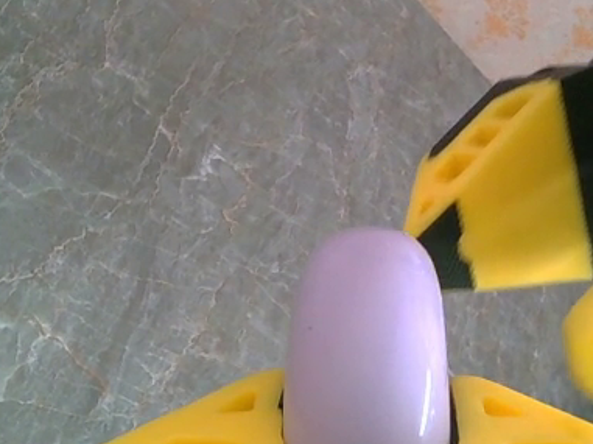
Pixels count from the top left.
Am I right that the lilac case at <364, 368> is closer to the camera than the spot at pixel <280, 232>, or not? yes
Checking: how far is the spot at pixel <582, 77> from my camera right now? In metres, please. 0.152 metres
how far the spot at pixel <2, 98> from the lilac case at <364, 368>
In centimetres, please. 27.5 centimetres
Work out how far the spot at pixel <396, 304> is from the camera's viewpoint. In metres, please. 0.071 metres
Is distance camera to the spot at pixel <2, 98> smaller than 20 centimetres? no
